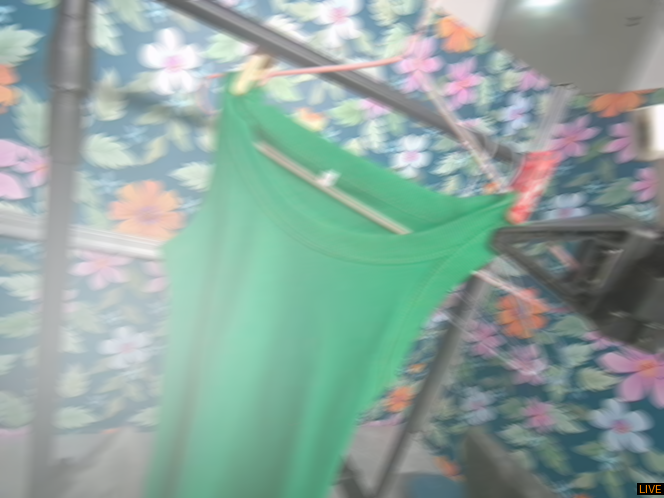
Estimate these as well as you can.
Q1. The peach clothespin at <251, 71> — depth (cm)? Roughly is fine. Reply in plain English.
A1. The peach clothespin at <251, 71> lies at roughly 32 cm from the camera.

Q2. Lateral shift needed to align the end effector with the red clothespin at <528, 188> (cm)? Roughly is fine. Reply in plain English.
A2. To line the gripper up with the red clothespin at <528, 188>, it needs to move 17 cm to the right.

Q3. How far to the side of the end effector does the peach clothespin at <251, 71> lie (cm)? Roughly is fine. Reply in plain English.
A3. The lateral offset of the peach clothespin at <251, 71> from the gripper fingertips is 5 cm to the left.

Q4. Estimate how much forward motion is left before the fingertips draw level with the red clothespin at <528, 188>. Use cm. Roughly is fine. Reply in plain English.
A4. Counting only the direction the gripper points, the red clothespin at <528, 188> is ahead of the jaw tips by 19 cm.

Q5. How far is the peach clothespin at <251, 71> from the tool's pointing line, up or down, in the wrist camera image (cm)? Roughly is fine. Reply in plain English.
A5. The up/down offset of the peach clothespin at <251, 71> from the tool axis, in the gripper's frame, is 9 cm up.

